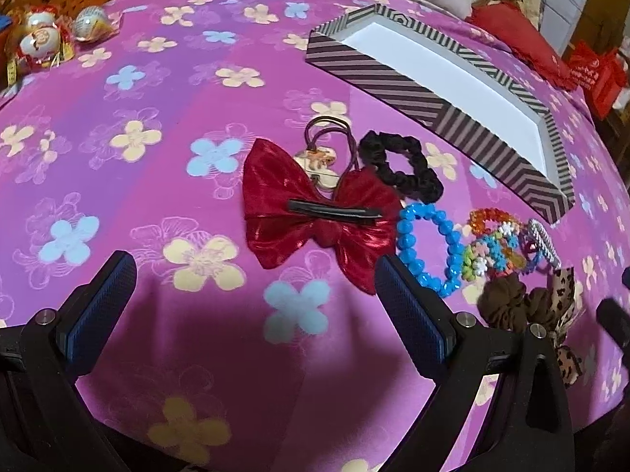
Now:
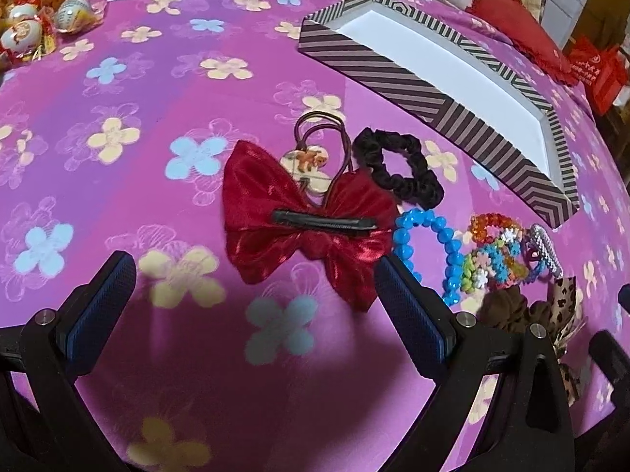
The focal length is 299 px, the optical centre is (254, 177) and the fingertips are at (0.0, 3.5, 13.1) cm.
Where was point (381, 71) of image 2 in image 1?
[383, 79]
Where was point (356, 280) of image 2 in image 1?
[364, 265]
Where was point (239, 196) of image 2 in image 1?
[258, 188]
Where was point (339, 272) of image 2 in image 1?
[348, 258]
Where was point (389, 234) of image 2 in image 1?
[393, 225]
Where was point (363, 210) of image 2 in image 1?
[369, 202]
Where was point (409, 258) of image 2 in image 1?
[412, 246]
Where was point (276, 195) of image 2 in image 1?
[291, 187]
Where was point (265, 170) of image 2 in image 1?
[281, 165]
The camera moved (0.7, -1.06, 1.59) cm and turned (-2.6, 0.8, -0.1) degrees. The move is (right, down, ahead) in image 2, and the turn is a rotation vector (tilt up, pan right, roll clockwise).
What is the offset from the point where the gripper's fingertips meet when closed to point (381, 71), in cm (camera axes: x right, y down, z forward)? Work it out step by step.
Same point in image 1: (383, 79)
Lens distortion: too large to triangulate
Depth by eye ≈ 23.0 cm
Right of the camera ≈ 11.0 cm
Down from the camera ≈ -9.2 cm
From the fingertips = (right, down, depth) - fingertips = (11.0, -9.2, 23.0) - (0.0, 3.5, 13.1) = (11.0, -12.7, 9.9) cm
If I closed now, would that point be between the fingertips? no
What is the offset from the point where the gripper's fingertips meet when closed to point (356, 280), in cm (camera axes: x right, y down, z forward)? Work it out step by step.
Same point in image 1: (364, 265)
Lens distortion: small
Corrected for the turn = (364, 265) rotated by (2.6, -0.8, 0.1) degrees = (358, 250)
Parallax in y = 250 - 280 = -30 px
Pixels from centre = 250 - 177 = 73 px
Depth = (focal length × move down - pixels from centre × move ahead) / parallax = (299 × (-1.06) - 73 × 1.59) / (-30) = (-316.94 - 116.07) / (-30) = -433.01 / (-30) = 14.4 cm
Right of the camera ≈ 5.4 cm
Down from the camera ≈ 5.4 cm
From the fingertips = (right, down, depth) - fingertips = (5.4, 5.4, 14.4) - (0.0, 3.5, 13.1) = (5.4, 1.9, 1.3) cm
If I closed now, would that point be between the fingertips? no
